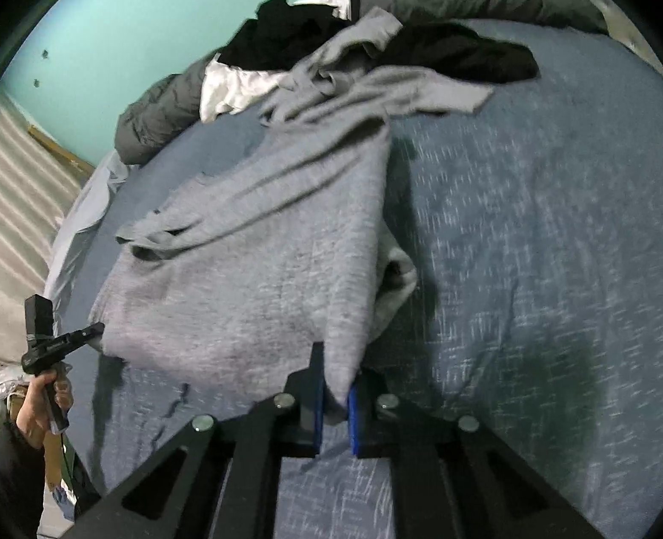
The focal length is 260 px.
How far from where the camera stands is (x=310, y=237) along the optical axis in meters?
0.19

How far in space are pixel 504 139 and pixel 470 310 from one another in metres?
0.17

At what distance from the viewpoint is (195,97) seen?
1.925 ft

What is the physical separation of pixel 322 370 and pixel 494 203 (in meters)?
0.17

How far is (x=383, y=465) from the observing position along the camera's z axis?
4.54 inches

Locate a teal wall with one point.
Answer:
(122, 35)

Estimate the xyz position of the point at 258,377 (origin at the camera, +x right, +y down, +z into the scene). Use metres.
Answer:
(-0.047, 0.068, 0.152)

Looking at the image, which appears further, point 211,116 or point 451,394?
point 211,116

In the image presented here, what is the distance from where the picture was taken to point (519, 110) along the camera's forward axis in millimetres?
185

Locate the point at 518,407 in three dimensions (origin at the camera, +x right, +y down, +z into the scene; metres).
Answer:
(0.104, 0.074, 0.103)

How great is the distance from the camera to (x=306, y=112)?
12.10 inches

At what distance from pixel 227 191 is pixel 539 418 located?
1.112ft

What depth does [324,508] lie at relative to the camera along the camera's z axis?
0.11 meters

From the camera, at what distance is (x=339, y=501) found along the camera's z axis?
0.11 meters

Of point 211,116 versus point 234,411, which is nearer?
point 234,411

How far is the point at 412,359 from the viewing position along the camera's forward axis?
0.14 meters

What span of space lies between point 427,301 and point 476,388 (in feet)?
0.20

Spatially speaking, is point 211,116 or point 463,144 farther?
point 211,116
